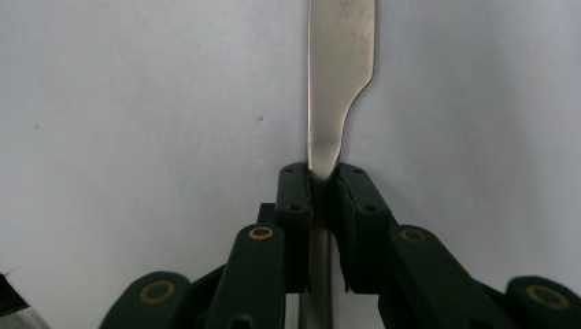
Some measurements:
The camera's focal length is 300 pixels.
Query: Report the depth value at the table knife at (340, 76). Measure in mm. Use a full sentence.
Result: The table knife at (340, 76) appears at a camera distance of 86 mm.
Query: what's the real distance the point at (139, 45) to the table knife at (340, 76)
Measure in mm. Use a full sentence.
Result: Taking depth into account, the point at (139, 45) and the table knife at (340, 76) are 73 mm apart.
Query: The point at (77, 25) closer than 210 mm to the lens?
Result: Yes
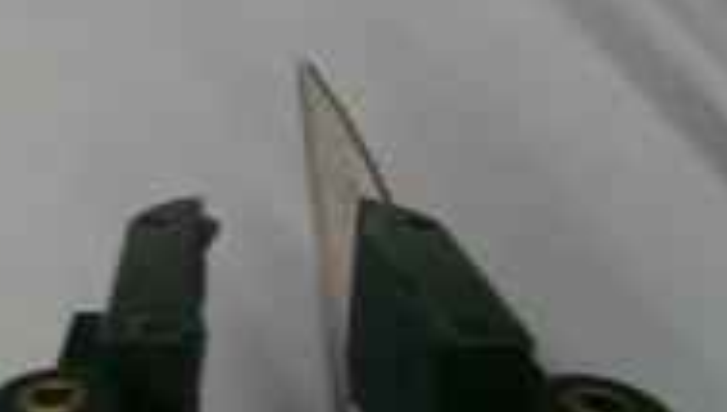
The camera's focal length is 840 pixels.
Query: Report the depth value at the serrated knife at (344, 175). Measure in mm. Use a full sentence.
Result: The serrated knife at (344, 175) appears at a camera distance of 147 mm.
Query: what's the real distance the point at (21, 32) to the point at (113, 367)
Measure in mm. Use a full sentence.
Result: Taking depth into account, the point at (21, 32) and the point at (113, 367) are 102 mm apart.
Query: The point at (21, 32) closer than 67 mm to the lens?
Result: No
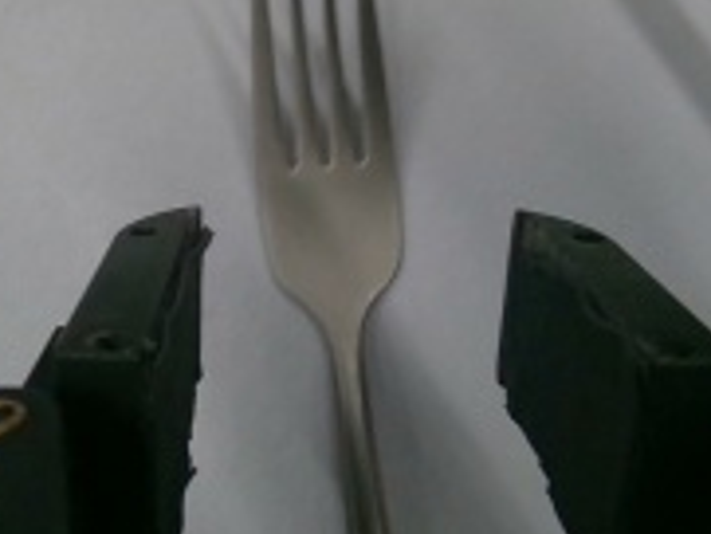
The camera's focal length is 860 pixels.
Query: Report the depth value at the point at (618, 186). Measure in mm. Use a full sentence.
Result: The point at (618, 186) appears at a camera distance of 151 mm.
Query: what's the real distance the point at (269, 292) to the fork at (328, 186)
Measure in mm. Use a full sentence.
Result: Taking depth into account, the point at (269, 292) and the fork at (328, 186) are 21 mm apart.
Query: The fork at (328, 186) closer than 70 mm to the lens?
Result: No
